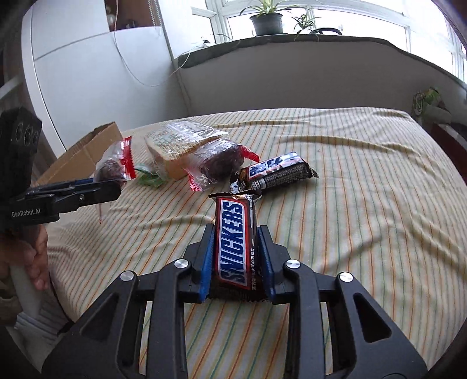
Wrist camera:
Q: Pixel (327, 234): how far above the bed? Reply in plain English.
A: It's 0.0 cm up.
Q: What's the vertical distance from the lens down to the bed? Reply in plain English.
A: It's 11.2 cm up.
